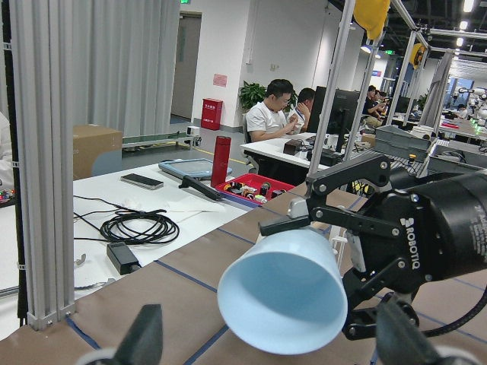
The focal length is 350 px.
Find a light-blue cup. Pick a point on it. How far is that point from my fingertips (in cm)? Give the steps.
Where the fingertips would meet: at (272, 310), depth ≈ 16.0 cm
Light-blue cup: at (283, 298), depth ≈ 28.3 cm
Forward = object depth − fingertip depth = 28.3 − 16.0 = 12.3 cm
Right of the fingertips ≈ 1.8 cm
Down from the fingertips ≈ 3.5 cm
Distance = √(forward² + right² + down²) = √(12.3² + 1.8² + 3.5²) = 12.9 cm
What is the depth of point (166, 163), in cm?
160.3
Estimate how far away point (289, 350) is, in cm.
24.3
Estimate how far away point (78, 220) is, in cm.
103.9
